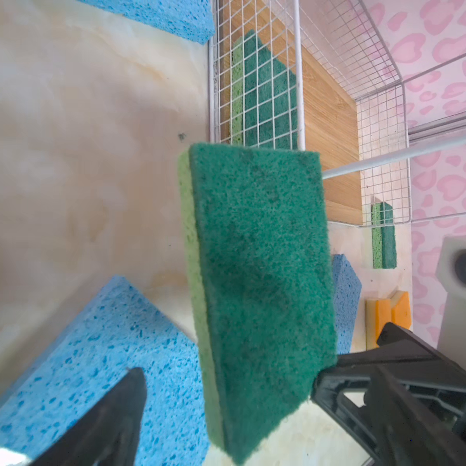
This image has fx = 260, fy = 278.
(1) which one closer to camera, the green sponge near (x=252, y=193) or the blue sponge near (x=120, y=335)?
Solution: The green sponge is nearer the lens.
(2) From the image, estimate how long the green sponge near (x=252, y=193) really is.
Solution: Maybe 0.113 meters.
